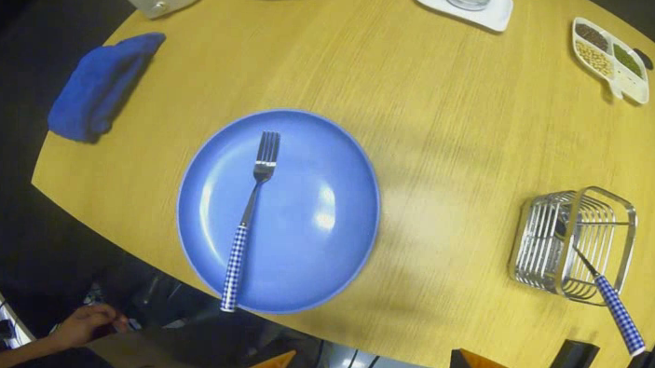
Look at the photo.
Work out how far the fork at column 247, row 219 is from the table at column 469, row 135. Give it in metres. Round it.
0.24 m.
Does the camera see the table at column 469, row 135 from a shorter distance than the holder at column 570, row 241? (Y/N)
N.
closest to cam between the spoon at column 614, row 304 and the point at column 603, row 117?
The spoon at column 614, row 304.
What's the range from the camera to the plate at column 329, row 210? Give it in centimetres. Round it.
29 cm.
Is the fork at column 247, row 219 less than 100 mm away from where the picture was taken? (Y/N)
N.
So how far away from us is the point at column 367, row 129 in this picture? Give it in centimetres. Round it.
31 cm.
